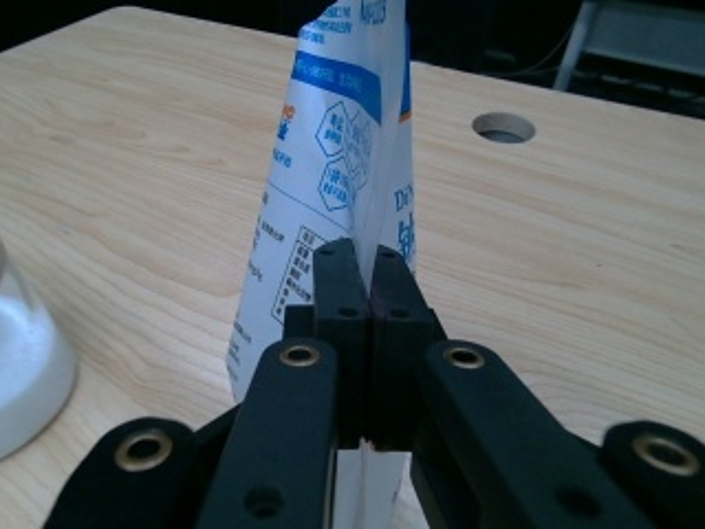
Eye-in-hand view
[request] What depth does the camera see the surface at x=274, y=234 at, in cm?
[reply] 14.7 cm
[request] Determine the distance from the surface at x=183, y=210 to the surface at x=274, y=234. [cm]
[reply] 20.0 cm
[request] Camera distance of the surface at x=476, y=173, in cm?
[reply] 35.4 cm
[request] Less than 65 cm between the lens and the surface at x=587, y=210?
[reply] Yes
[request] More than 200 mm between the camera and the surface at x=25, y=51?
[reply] Yes
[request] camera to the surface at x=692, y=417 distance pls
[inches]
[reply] 8.8 in
